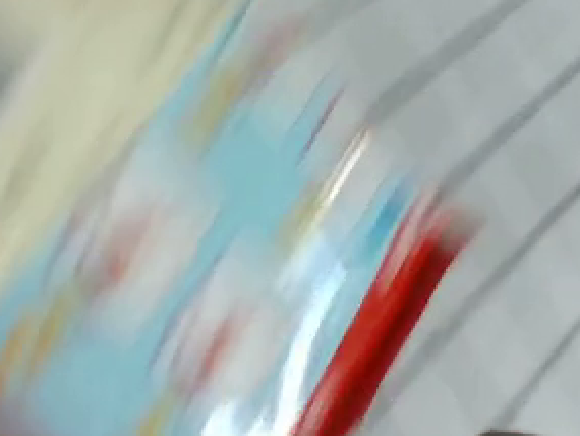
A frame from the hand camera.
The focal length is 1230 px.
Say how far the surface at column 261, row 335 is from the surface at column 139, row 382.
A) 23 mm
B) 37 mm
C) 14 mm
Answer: B)
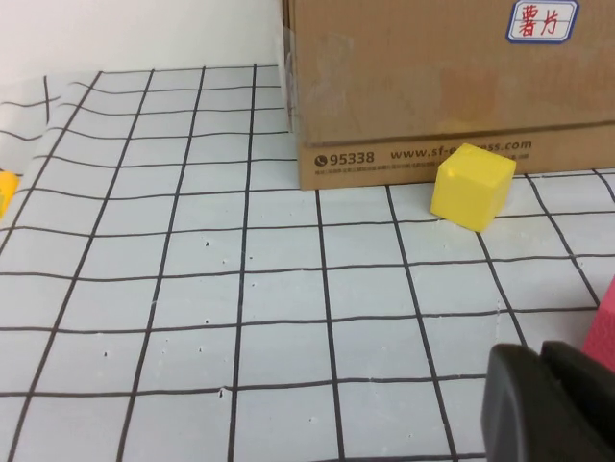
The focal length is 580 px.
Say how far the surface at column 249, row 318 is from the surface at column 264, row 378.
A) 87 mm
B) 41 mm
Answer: B)
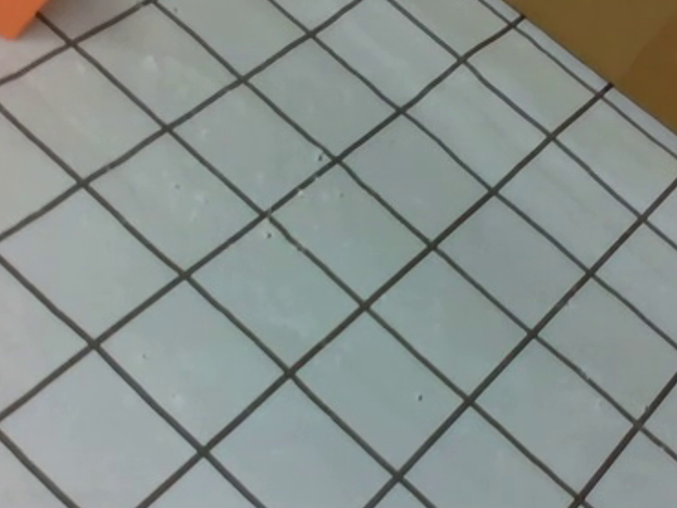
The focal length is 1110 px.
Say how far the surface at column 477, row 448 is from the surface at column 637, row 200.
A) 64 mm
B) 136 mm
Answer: B)
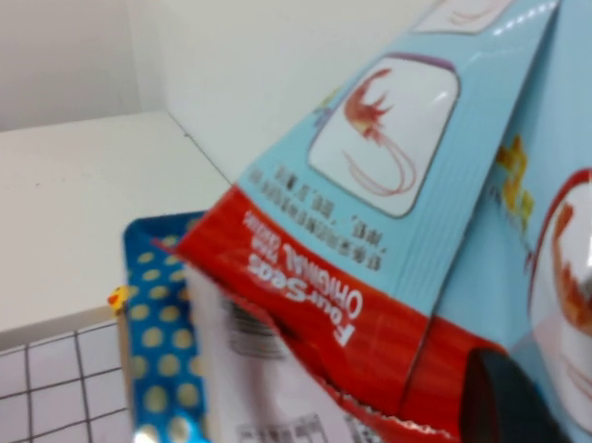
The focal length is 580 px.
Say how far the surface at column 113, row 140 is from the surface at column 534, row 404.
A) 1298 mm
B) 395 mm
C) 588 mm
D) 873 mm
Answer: D)
